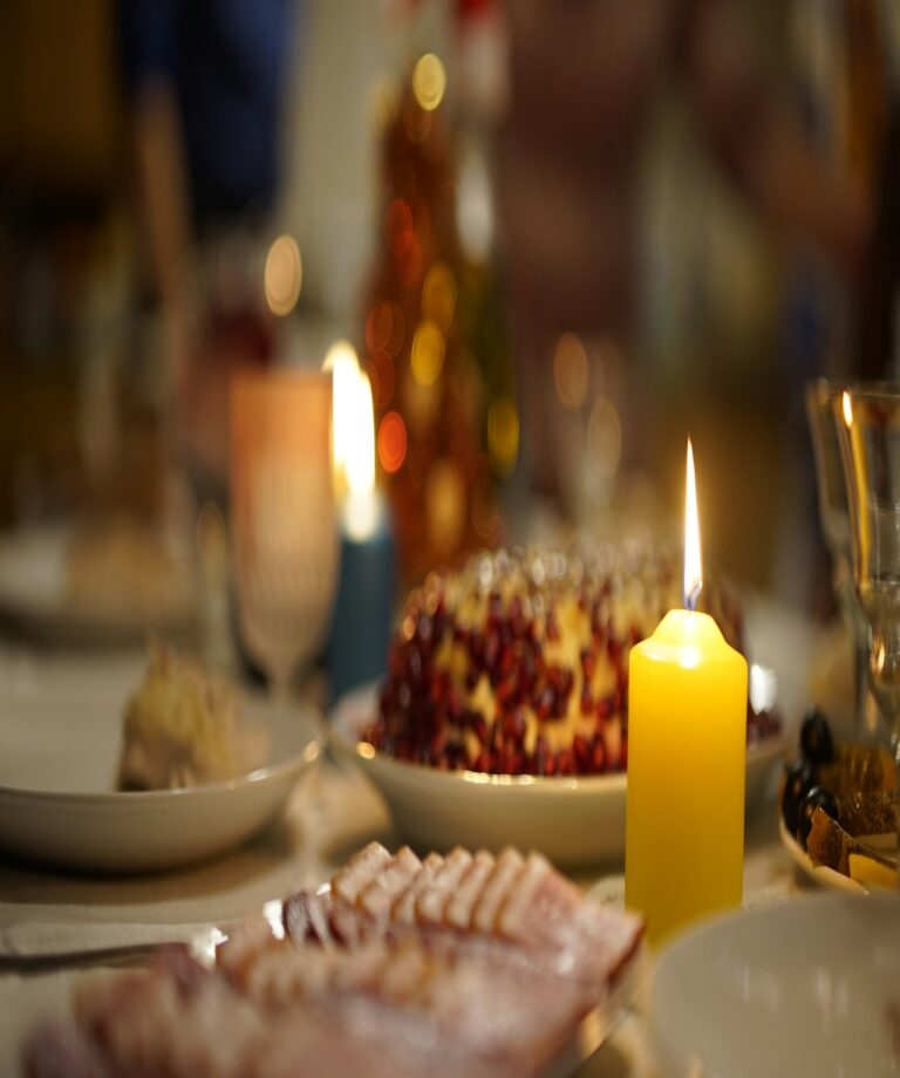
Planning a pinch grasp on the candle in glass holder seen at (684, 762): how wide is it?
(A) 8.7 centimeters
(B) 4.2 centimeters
(B)
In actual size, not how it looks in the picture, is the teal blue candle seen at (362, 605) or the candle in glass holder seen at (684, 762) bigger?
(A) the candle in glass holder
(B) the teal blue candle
(A)
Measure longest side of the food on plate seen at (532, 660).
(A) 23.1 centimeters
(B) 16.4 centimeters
(B)
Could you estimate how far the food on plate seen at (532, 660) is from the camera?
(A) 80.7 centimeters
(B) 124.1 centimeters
(A)
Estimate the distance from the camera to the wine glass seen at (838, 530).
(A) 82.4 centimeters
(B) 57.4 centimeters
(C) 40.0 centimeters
(A)
